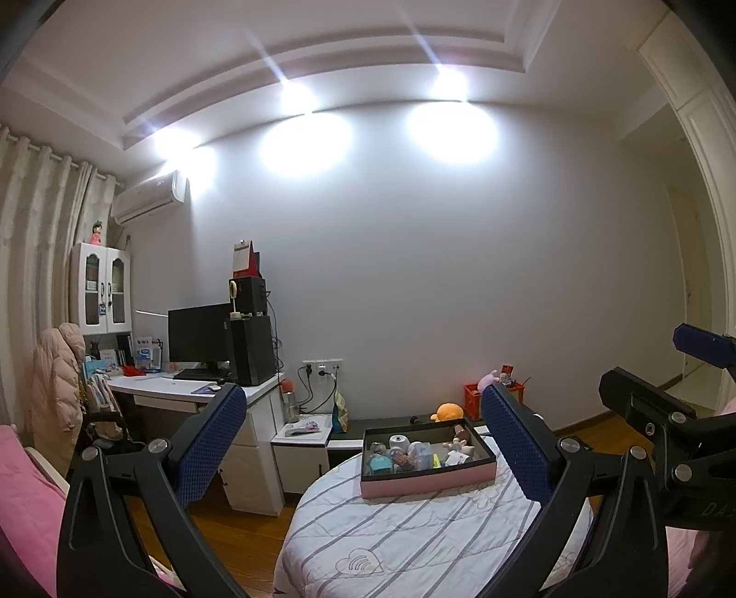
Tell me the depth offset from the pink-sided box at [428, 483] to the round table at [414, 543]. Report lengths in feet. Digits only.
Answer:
-0.5
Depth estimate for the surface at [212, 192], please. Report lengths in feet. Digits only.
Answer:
5.9
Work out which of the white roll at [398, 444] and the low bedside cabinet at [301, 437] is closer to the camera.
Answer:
white roll
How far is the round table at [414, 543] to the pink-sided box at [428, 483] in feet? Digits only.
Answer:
0.5
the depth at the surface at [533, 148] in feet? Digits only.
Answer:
5.3
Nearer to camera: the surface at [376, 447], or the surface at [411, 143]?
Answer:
surface at [376, 447]
